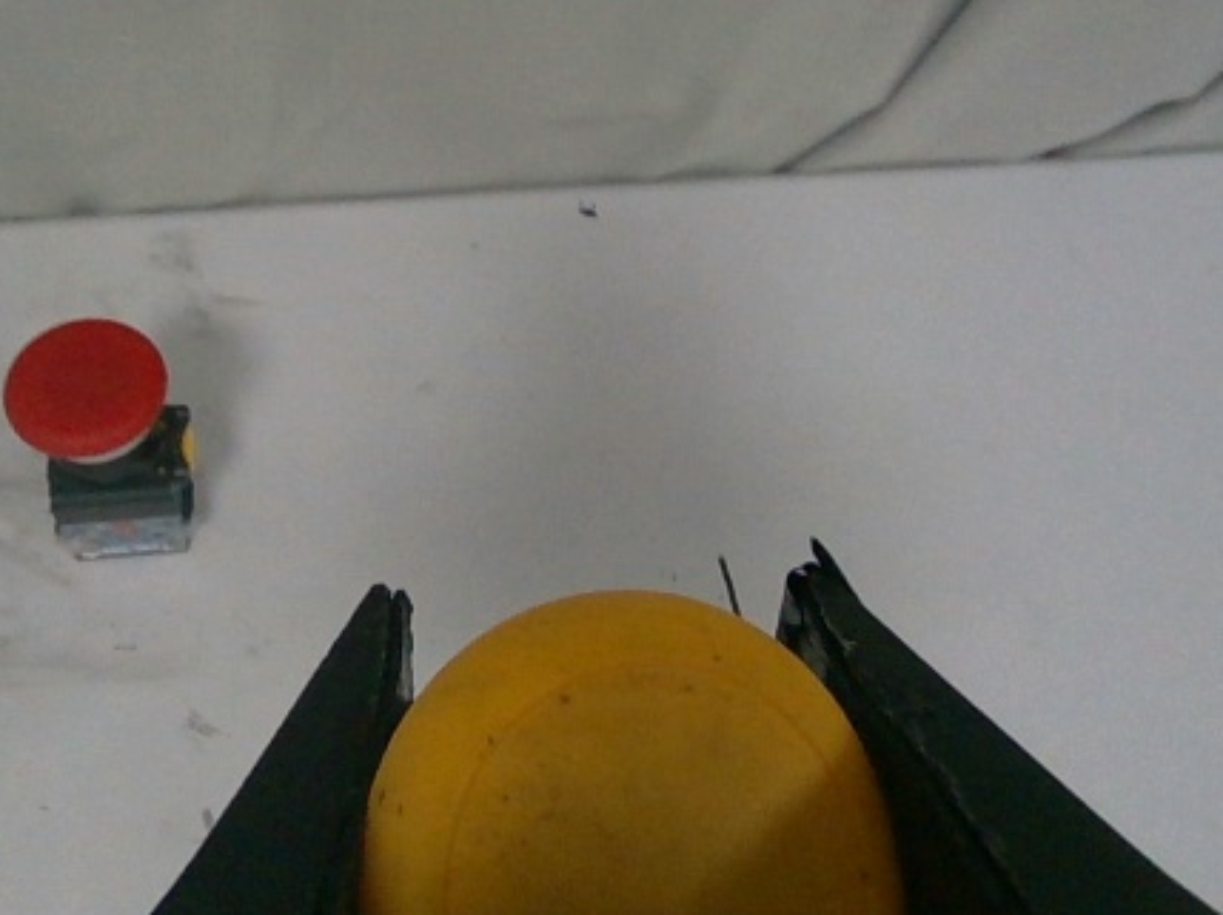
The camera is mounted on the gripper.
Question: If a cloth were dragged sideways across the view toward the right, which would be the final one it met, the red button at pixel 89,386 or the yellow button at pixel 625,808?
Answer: the yellow button

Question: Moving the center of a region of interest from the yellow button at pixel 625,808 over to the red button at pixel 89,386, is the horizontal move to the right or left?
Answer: left

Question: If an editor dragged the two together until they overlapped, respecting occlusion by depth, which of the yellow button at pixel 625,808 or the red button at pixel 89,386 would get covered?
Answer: the red button

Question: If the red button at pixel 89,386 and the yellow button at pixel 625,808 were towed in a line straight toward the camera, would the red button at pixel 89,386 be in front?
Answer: no

